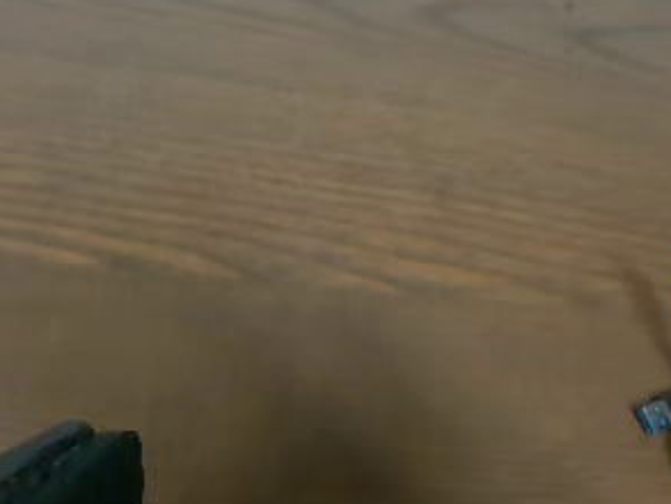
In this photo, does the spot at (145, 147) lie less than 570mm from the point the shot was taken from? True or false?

True

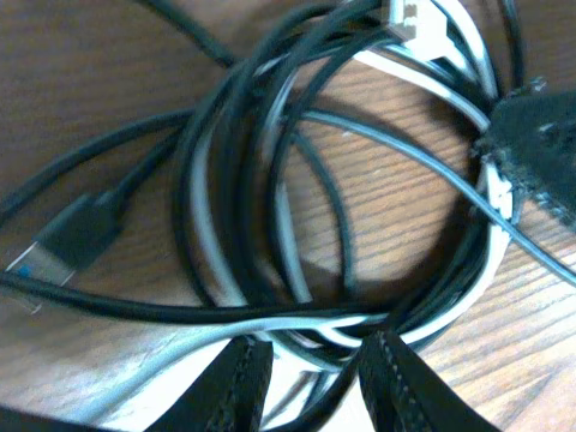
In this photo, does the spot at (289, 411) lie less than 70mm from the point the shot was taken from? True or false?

False

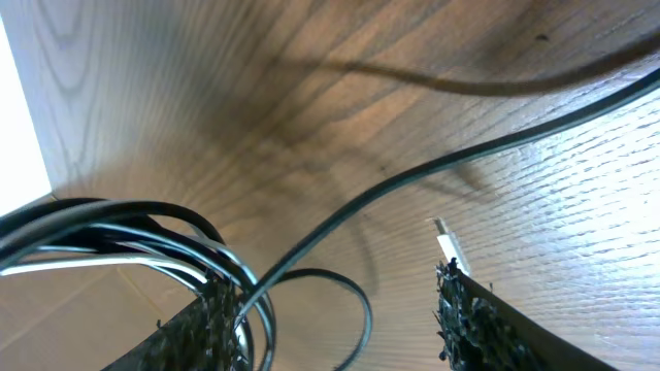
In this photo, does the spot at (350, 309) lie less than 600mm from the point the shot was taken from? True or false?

True

